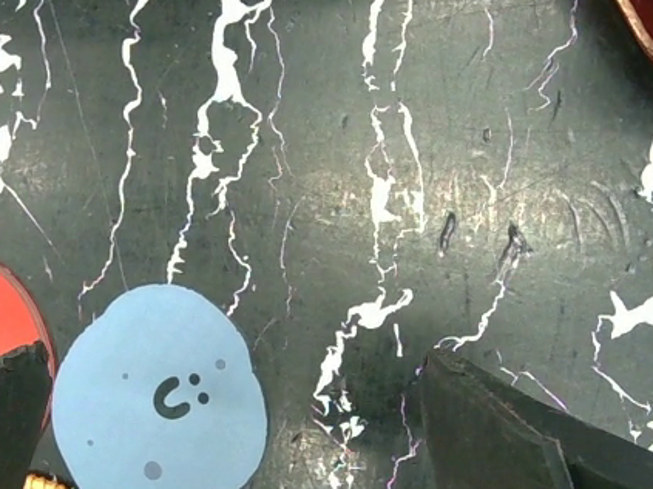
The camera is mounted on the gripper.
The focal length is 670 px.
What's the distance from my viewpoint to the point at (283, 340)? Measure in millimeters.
235 mm

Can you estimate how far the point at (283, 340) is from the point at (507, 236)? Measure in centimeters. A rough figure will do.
8 cm

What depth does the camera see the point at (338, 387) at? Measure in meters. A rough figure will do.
0.23 m

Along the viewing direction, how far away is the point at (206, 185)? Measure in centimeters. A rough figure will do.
24 cm

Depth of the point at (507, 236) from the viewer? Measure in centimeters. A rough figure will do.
23 cm

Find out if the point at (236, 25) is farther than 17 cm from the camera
yep

